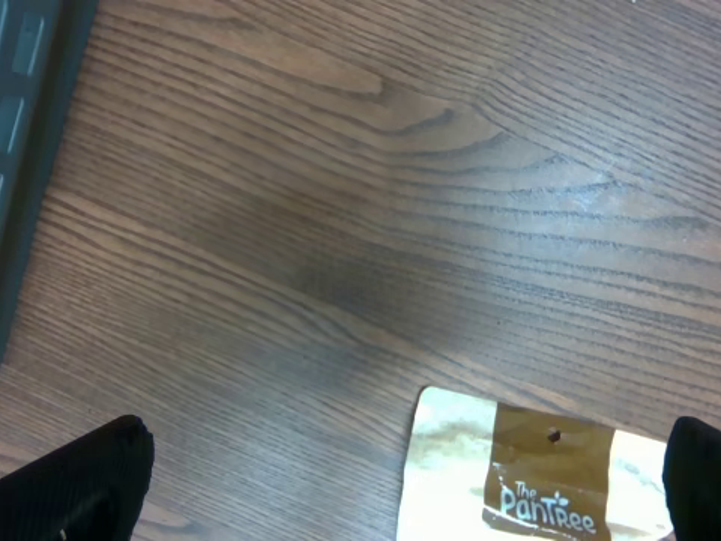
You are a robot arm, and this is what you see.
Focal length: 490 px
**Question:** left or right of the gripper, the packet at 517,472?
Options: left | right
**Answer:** right

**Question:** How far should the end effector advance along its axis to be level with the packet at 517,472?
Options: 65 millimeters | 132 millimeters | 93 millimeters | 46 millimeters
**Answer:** 132 millimeters

